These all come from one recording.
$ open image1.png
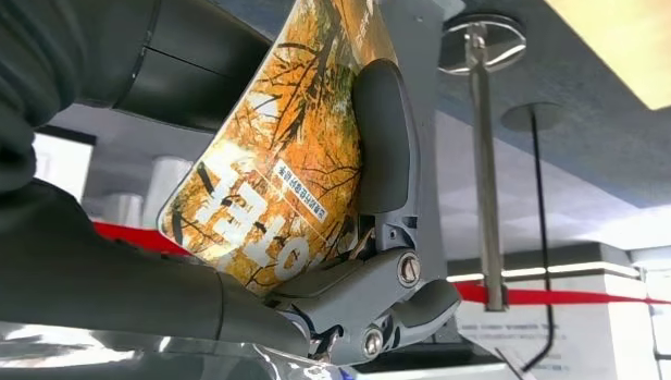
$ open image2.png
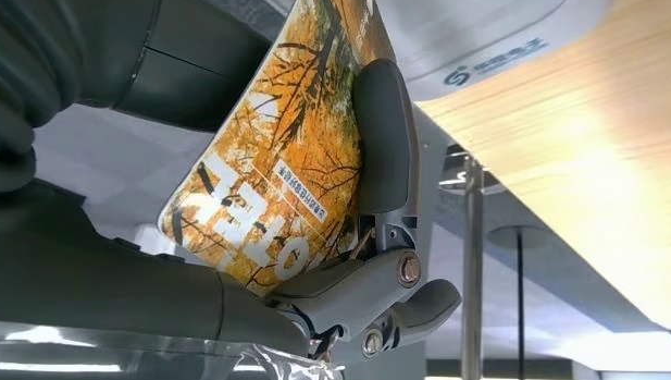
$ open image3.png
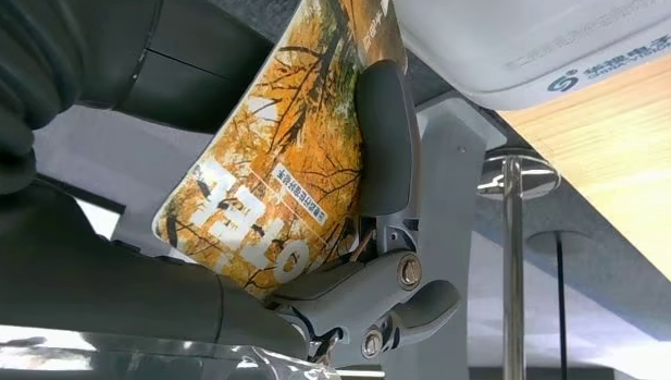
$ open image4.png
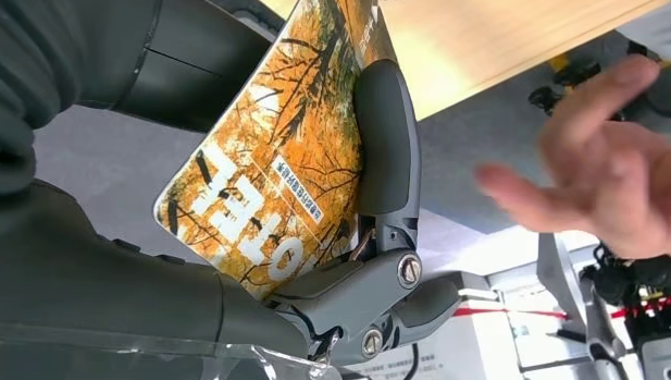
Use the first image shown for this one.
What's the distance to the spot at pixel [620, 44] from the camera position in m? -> 0.36 m.
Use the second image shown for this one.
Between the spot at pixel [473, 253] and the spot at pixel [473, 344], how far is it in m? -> 0.28 m.
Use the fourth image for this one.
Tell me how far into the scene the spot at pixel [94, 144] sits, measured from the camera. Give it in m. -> 1.95 m.
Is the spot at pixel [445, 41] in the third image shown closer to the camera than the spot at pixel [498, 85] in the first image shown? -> Yes.
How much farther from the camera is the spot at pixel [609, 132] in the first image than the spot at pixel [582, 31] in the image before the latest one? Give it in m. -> 2.07 m.
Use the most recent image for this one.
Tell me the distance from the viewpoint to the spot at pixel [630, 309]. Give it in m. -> 1.61 m.
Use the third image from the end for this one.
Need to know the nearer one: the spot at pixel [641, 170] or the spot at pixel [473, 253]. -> The spot at pixel [641, 170].
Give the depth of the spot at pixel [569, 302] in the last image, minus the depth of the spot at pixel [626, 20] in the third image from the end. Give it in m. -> 2.77 m.
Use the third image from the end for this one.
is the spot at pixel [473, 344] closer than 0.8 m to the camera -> No.
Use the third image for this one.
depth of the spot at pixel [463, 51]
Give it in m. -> 0.14 m.
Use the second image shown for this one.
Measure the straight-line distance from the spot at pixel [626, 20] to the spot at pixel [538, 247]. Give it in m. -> 2.28 m.
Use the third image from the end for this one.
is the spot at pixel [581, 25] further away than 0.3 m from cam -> No.
